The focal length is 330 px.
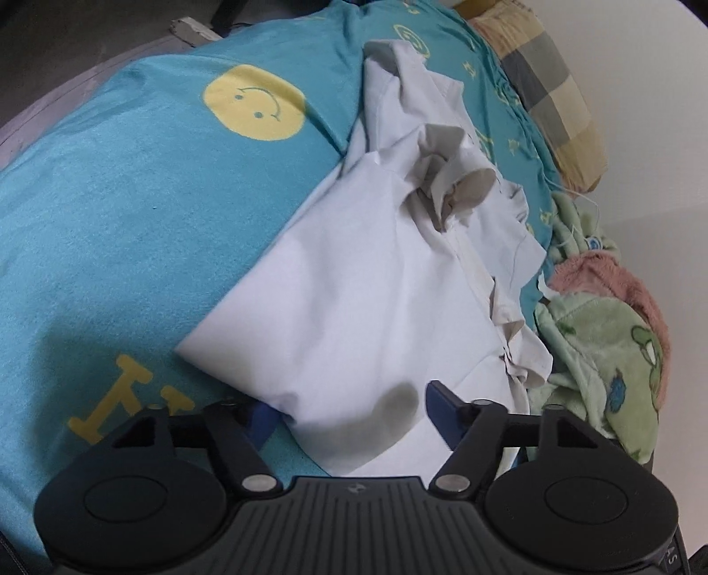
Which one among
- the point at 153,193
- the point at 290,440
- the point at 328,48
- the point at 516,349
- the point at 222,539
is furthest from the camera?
the point at 516,349

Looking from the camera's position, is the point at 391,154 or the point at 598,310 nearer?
the point at 391,154

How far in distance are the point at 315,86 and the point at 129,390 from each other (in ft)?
0.805

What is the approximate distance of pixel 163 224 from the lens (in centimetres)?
13.6

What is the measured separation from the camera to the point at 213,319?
124 millimetres

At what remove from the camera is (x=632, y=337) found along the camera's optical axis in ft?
1.472

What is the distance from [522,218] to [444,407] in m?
0.416

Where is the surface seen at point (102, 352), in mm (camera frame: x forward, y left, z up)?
(110, 109, -19)

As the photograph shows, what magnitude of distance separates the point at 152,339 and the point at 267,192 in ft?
0.338

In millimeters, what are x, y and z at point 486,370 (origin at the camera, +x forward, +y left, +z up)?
(264, -110, -53)

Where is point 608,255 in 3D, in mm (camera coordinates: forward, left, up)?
(612, -596, 125)

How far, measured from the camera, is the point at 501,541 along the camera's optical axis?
1.68 inches

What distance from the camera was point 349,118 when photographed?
0.234 metres

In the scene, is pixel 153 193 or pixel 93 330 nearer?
pixel 93 330

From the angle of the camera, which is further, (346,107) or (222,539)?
(346,107)

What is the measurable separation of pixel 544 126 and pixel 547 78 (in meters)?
0.164

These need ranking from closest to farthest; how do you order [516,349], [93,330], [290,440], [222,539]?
[222,539] < [93,330] < [290,440] < [516,349]

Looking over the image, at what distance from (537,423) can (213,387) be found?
13.4 cm

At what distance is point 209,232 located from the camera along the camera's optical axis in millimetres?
152

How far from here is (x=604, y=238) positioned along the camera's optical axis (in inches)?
29.67

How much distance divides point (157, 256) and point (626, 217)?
5.500 feet

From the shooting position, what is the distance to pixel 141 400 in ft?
0.386

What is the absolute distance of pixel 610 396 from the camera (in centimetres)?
38.5
